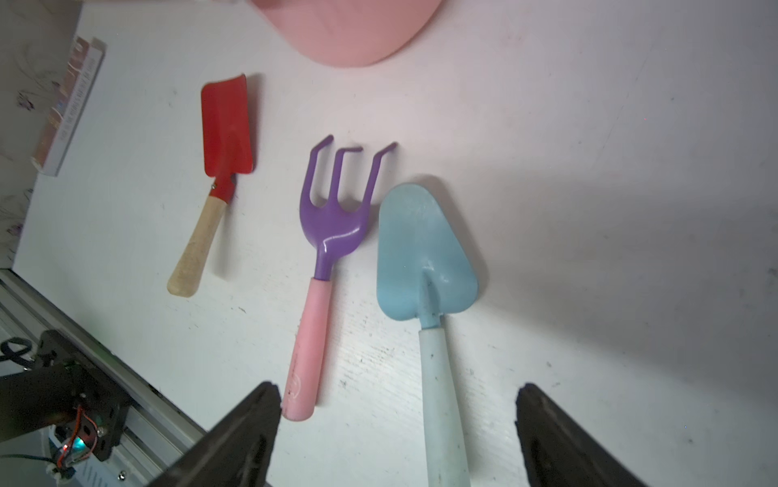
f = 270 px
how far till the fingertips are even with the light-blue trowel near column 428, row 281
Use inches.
3.9
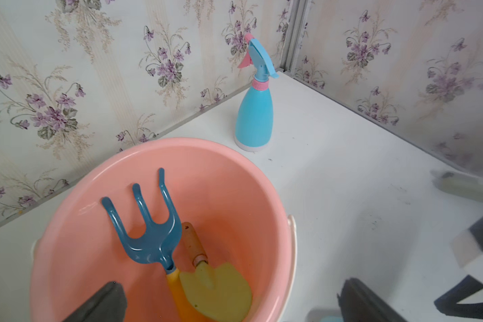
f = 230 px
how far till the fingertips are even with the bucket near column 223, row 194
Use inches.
7.2
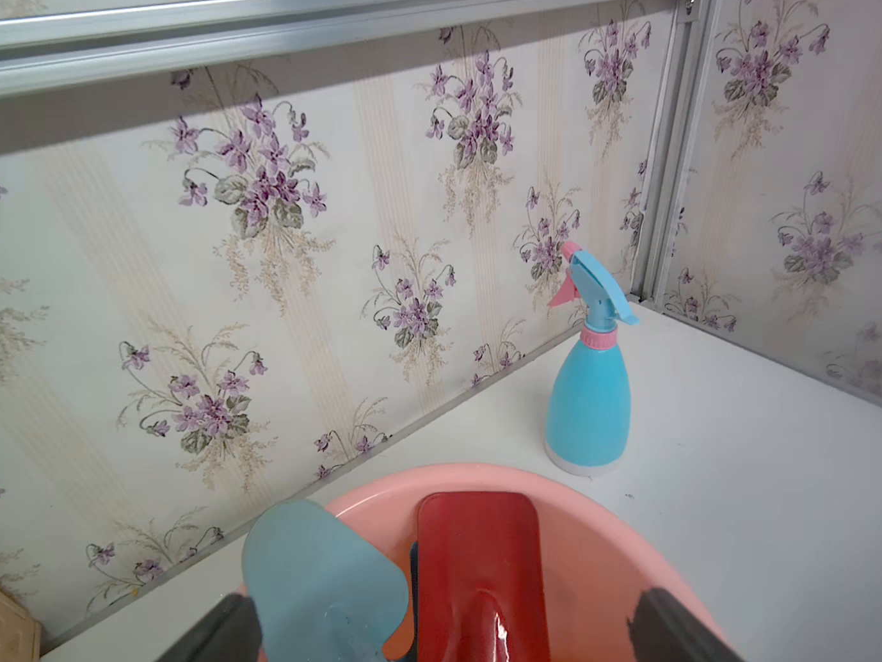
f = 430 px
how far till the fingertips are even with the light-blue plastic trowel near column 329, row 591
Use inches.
3.1
